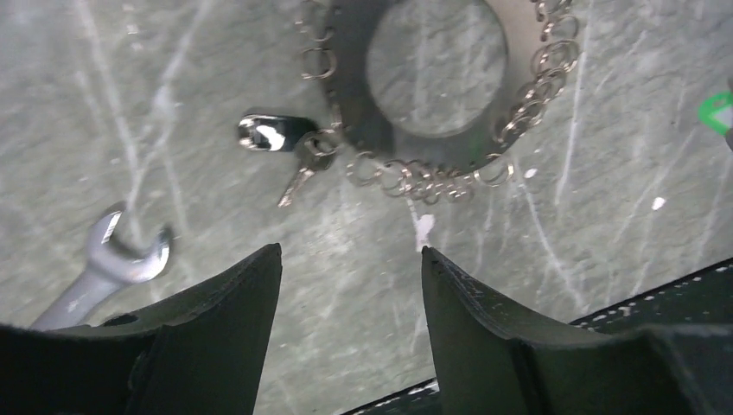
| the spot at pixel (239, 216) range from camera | 24.1 centimeters |
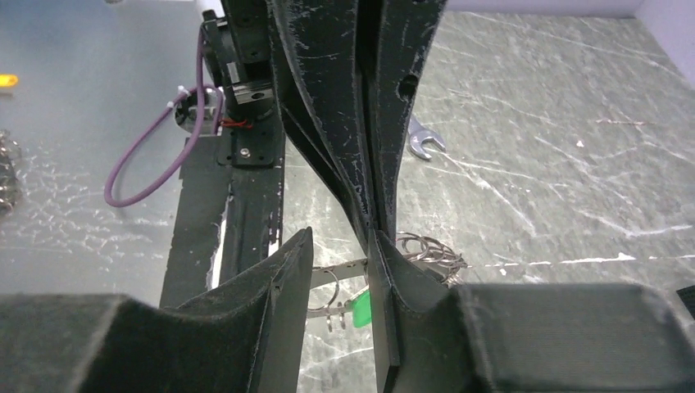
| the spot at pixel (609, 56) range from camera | 64.3 centimeters |
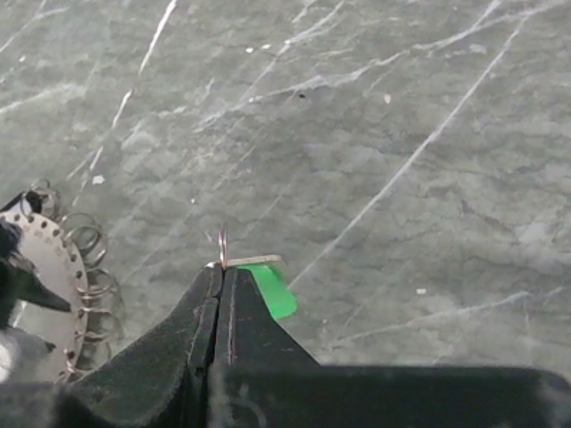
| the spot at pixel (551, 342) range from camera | 27.8 centimeters |
